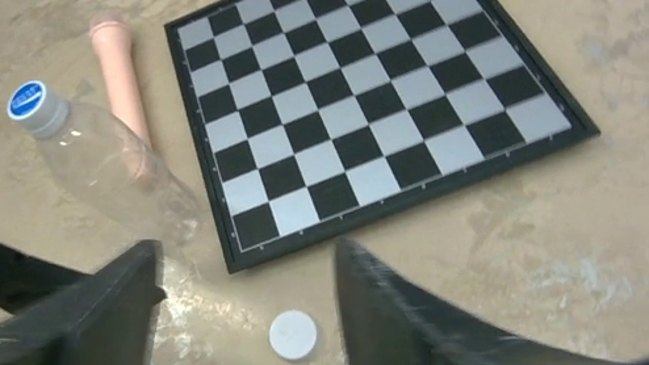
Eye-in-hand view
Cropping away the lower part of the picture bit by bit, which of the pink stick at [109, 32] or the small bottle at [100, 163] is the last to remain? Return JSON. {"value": "the pink stick"}
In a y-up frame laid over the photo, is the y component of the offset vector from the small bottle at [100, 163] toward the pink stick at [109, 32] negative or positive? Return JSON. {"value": "positive"}
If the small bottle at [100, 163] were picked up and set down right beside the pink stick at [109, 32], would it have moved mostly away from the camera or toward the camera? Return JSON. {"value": "away from the camera"}
